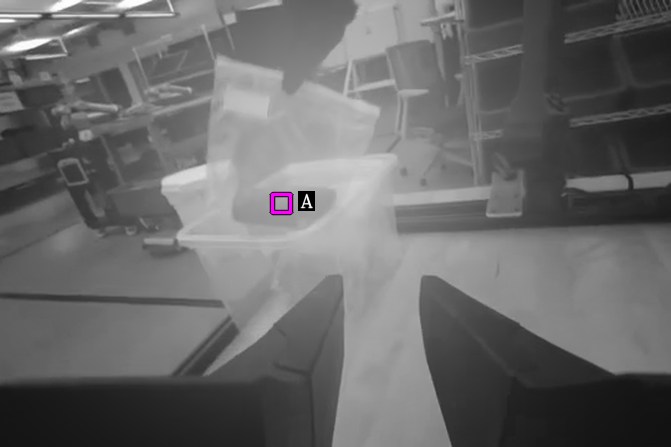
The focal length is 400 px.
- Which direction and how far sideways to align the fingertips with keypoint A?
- 0.084 metres to the left
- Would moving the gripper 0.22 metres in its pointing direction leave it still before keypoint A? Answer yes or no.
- yes
